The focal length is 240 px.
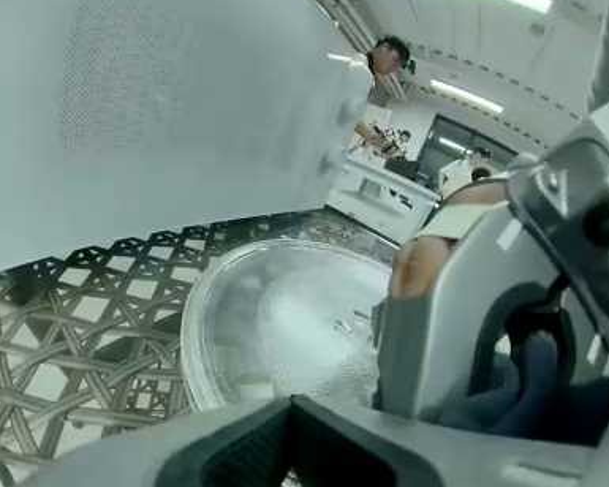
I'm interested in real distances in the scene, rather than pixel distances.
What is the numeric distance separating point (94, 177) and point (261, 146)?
162 millimetres

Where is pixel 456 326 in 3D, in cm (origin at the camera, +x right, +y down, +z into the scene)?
(5.2, 2.6, 7.0)

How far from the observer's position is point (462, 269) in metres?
0.07

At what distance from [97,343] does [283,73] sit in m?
0.27

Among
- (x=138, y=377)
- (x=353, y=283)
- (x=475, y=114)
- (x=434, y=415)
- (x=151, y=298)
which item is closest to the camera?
(x=434, y=415)

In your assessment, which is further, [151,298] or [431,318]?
[151,298]

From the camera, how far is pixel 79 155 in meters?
0.11

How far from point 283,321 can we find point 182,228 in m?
0.17

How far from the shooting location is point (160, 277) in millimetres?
179

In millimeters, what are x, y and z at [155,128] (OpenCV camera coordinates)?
(-103, -85, 148)

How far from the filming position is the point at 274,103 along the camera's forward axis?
0.23 metres

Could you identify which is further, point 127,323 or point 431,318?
point 127,323

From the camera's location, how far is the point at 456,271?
74mm

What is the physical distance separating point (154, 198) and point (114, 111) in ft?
0.24

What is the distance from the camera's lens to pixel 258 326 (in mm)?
165

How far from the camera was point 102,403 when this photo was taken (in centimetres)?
7.9

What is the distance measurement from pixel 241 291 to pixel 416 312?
14.5 centimetres

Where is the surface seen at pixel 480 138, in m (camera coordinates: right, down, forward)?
(3.294, -2.081, 3.924)

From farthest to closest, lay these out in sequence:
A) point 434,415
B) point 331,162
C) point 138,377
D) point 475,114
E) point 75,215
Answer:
point 475,114 → point 331,162 → point 75,215 → point 138,377 → point 434,415

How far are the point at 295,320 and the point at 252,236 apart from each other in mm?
157

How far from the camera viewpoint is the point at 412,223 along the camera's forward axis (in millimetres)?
1248

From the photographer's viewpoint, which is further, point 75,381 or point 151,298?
point 151,298

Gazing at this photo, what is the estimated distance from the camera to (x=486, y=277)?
0.241 feet
